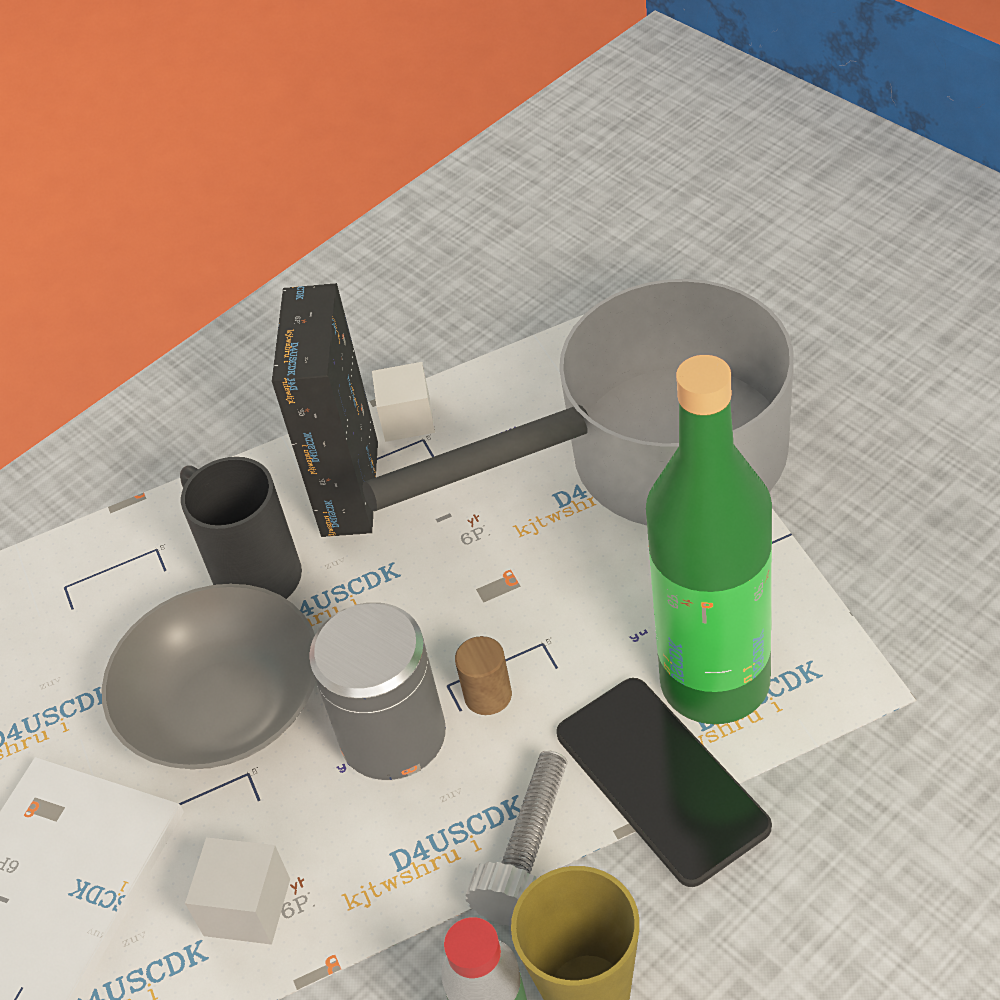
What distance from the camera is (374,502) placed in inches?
45.47

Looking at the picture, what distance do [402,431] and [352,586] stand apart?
0.148 metres

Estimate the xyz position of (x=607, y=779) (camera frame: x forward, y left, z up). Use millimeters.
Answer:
(1119, -71, -184)

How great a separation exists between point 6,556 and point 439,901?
0.466 meters

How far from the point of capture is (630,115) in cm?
157.7

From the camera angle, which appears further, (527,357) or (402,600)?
(527,357)

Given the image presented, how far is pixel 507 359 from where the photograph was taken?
4.561ft

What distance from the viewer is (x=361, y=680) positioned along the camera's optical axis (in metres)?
1.069

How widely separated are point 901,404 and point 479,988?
59.9 centimetres

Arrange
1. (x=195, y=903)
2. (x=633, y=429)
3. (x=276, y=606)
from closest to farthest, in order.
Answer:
(x=195, y=903)
(x=276, y=606)
(x=633, y=429)

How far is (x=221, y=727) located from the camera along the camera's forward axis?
1186 millimetres

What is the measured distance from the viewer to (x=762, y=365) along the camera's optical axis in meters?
1.303

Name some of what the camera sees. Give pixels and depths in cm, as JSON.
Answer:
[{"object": "box", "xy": [325, 407], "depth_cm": 118.0}, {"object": "mug", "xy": [246, 541], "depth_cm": 119.3}]

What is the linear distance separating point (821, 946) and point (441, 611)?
0.364 m

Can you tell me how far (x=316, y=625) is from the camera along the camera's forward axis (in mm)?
1239

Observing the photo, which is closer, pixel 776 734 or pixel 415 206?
pixel 776 734

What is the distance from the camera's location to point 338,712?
1.090 m

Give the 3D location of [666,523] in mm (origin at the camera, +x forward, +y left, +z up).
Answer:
(1009, -99, -14)
